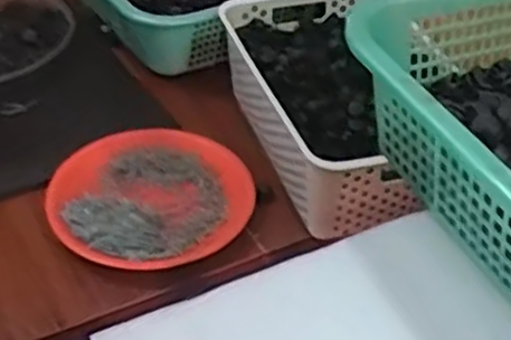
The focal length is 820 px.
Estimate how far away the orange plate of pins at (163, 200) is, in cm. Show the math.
Edge pixels: (44, 200), (257, 200)
Physical span ≈ 21.0 cm
Span in pixels = 257 - 44 = 213 px
Depth = focal length · physical span / span in pixels = 820 · 21.0 / 213 = 80.8 cm
